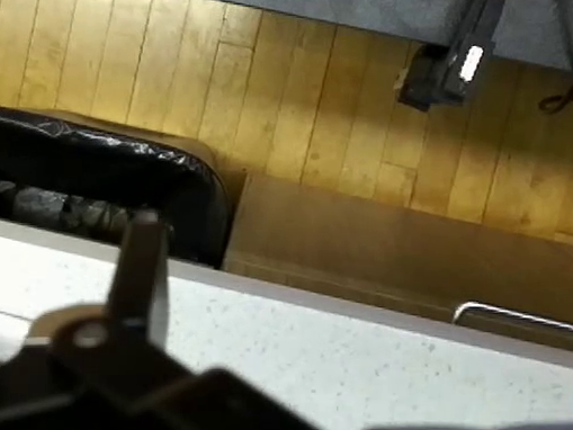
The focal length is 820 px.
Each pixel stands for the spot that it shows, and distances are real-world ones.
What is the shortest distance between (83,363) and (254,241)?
0.66 metres

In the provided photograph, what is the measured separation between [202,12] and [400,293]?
729 mm

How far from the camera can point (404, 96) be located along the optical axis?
0.53 meters

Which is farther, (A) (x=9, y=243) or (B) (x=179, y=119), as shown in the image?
(B) (x=179, y=119)

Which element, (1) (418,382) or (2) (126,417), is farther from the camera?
(1) (418,382)

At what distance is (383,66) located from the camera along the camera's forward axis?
1.29 meters

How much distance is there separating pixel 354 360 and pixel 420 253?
0.46 m

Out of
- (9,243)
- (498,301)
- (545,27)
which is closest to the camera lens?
(9,243)

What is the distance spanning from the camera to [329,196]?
3.933 ft

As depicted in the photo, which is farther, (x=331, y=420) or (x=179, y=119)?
(x=179, y=119)

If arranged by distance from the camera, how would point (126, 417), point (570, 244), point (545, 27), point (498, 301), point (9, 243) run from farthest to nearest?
1. point (570, 244)
2. point (498, 301)
3. point (545, 27)
4. point (9, 243)
5. point (126, 417)

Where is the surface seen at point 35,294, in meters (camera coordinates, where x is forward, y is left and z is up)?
(0.446, 0.138, -0.043)

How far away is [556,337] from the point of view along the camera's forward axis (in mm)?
580

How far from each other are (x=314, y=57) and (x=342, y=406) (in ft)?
2.95

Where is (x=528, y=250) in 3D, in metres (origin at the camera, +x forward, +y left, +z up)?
(1.105, -0.315, -0.045)

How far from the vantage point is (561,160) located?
4.316ft

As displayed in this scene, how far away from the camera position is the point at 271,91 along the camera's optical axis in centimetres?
129.5

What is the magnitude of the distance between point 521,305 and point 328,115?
0.62 meters

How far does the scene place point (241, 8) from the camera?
126.9 cm

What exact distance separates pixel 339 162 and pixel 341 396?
87.9 centimetres

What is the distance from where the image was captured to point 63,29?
1275mm

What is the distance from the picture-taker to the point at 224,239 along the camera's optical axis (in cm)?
78.1

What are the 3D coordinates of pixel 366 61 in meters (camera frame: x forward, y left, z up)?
(1.286, -0.124, 0.242)
